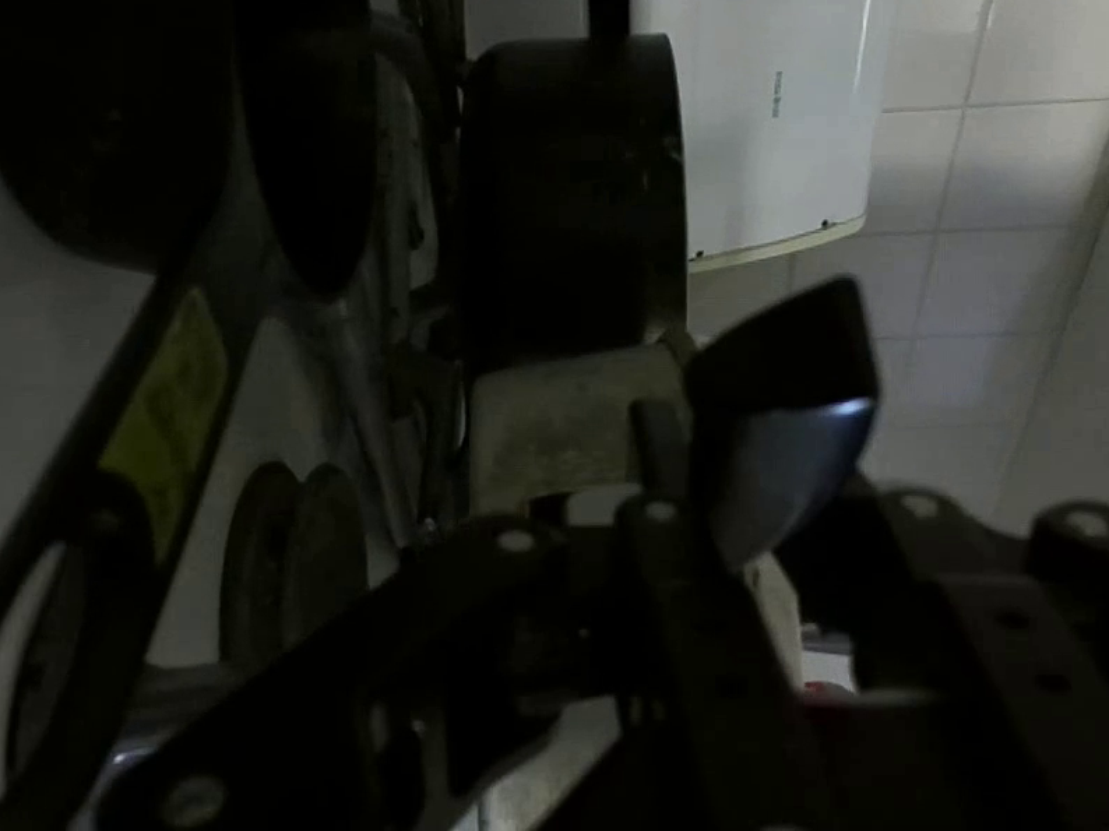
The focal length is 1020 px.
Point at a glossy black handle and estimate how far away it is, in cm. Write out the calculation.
Location: (777, 467)
Opposite edges: (740, 325), (828, 501)
Size in pixels = √((828 - 740)² + (501 - 325)²) = 197 px
Actual size ≈ 2.2 cm
Distance from the camera = focal length × actual size / size in pixels = 1020 × 2.2 / 197 = 11.4 cm
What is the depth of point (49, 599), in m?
0.143
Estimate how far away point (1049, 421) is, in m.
0.878
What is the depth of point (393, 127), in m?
0.308
